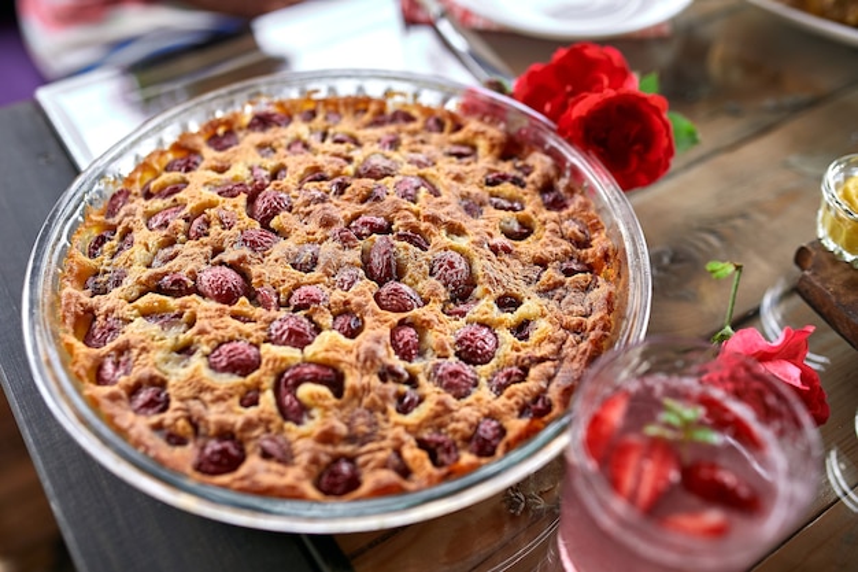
For a 12cm opening, is the baked cherry pie narrow enough?
No.

Tell me which of the baked cherry pie and the red rose at (572, 77) sits nearer to the lens. Use a full sentence.
Looking at the baked cherry pie and the red rose at (572, 77), what sits nearer the lens is the baked cherry pie.

The baked cherry pie at (336, 298) to the red rose at (572, 77), how far, in centimetres? Use a full sentence.
distance from the baked cherry pie at (336, 298) to the red rose at (572, 77) is roughly 18.7cm

